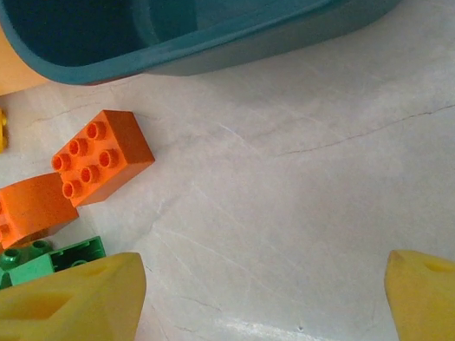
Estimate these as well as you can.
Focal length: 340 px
Q1. If a robot wrongly reported which side of the orange studded block at pixel (x=109, y=152) the orange lego at pixel (x=29, y=209) is on, what did it report, left or right?
A1. right

Q2. Tap the orange lego at pixel (x=29, y=209) on its left side, camera view. Does the orange lego at pixel (x=29, y=209) end up farther or closer, relative to the orange studded block at pixel (x=109, y=152)?
A2. closer

Q3. Using screen coordinates where y increases downward, is the dy needed to move a cursor from the orange lego at pixel (x=29, y=209) to the orange studded block at pixel (x=109, y=152) negative or positive?
A3. negative

